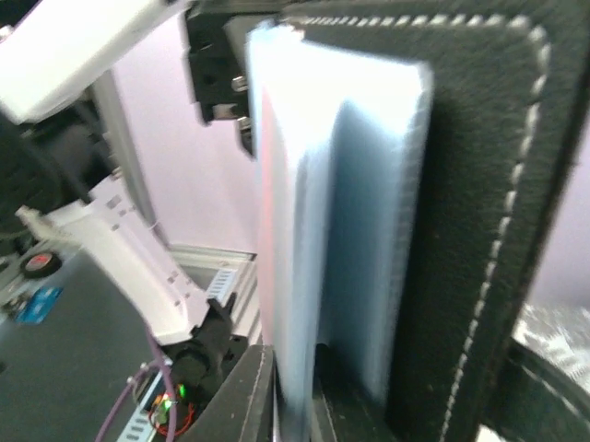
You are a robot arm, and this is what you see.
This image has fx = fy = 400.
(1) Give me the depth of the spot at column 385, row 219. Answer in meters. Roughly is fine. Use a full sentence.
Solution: Seen from the camera, the spot at column 385, row 219 lies at a depth of 0.06 m.
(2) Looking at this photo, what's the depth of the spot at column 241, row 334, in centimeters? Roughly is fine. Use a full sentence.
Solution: The camera sees the spot at column 241, row 334 at a depth of 64 cm.
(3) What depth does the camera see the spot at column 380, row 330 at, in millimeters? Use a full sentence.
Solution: The camera is separated from the spot at column 380, row 330 by 73 mm.
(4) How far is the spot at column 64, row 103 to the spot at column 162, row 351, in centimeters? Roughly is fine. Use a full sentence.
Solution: The real-world distance between the spot at column 64, row 103 and the spot at column 162, row 351 is approximately 29 cm.
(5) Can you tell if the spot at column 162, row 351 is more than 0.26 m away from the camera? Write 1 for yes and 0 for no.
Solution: 1
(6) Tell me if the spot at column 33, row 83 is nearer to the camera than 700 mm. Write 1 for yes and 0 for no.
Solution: 1
